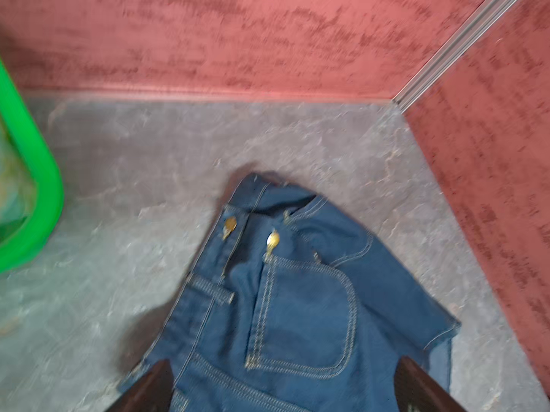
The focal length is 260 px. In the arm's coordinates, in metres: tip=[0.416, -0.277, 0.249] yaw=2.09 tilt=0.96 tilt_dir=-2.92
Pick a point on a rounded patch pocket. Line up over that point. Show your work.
Rounded patch pocket: pixel (304, 315)
Where the gripper would land: (203, 361)
Error right in the image ≈ 0.116 m
Error up in the image ≈ 0.046 m
Image right, in the arm's axes = (cos(yaw), sin(yaw)) = (cos(2.09), sin(2.09)) = (-0.496, 0.868)
Image up, in the arm's axes = (-sin(yaw), cos(yaw)) = (-0.868, -0.496)
Move = error right × image right + error up × image up = 0.116 × (-0.496, 0.868) + 0.046 × (-0.868, -0.496) = (-0.097, 0.078) m
New position = tip + move = (0.416, -0.277) + (-0.097, 0.078) = (0.319, -0.199) m
Distance to move = √((-0.097)² + 0.078²) = 0.124 m
Lined up already (within 0.02 m)? 0.124 ≥ 0.02, so no
